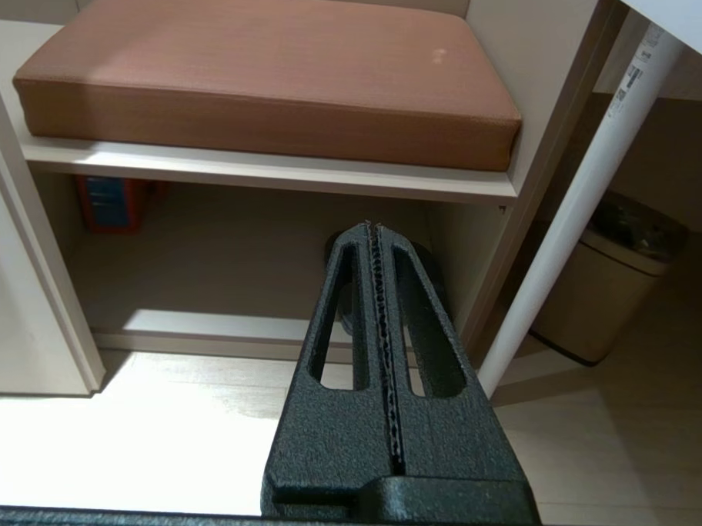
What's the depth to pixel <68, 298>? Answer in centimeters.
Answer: Roughly 72.1 centimeters
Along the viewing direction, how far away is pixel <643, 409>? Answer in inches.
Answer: Roughly 38.4 inches
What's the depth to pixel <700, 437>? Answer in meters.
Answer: Roughly 0.946 meters
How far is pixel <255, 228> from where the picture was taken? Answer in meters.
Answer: Roughly 1.118 meters
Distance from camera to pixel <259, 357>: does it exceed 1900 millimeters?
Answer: No
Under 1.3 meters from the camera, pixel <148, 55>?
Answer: Yes
